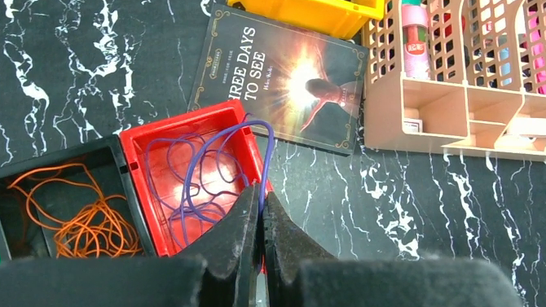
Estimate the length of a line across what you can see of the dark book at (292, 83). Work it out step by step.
Real span ≈ 20.8 cm
Edges: (201, 57), (359, 102)
Apparent span = √((359 - 201)² + (102 - 57)²) = 164 px
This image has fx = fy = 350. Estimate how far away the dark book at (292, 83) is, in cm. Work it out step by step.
Distance = focal length · real span / apparent span = 350 · 20.8 / 164 = 44.4 cm
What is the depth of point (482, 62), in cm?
47.6
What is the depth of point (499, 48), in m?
0.45
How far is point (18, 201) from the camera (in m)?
0.34
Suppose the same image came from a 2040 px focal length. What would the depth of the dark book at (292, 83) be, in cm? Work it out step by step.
Distance = focal length · real span / apparent span = 2040 · 20.8 / 164 = 258.7 cm
